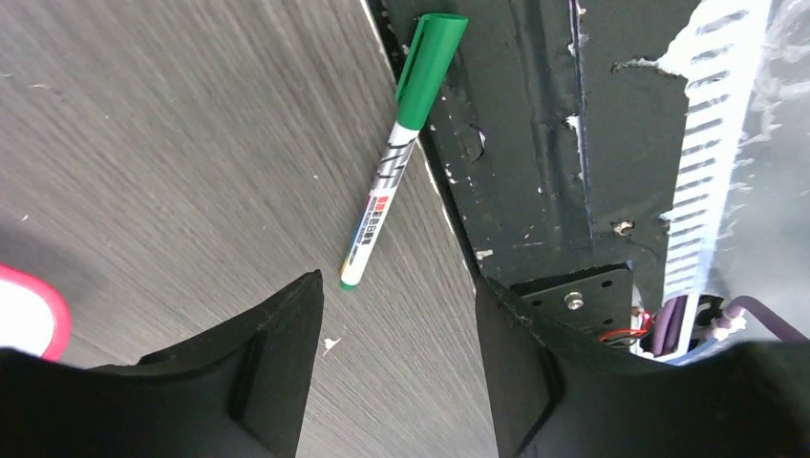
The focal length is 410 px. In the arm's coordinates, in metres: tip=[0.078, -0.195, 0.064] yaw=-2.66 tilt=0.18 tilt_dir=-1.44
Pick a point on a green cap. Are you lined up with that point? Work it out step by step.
Green cap: pixel (439, 29)
Spot straight below the gripper: (392, 207)
Offset right in the picture ≈ 0.016 m
Offset up in the picture ≈ 0.074 m
Picture right, in the arm's axes = (cos(yaw), sin(yaw)) = (cos(-2.66), sin(-2.66)) = (-0.886, -0.463)
Picture up, in the arm's axes = (-sin(yaw), cos(yaw)) = (0.463, -0.886)
Move = offset right × picture right + offset up × picture up = 0.016 × (-0.886, -0.463) + 0.074 × (0.463, -0.886) = (0.020, -0.073) m
Goal = tip + move = (0.078, -0.195) + (0.020, -0.073) = (0.098, -0.268) m
Length of the move = √(0.020² + (-0.073)²) = 0.076 m
Lined up (within 0.02 m)? 0.076 ≥ 0.02, so no
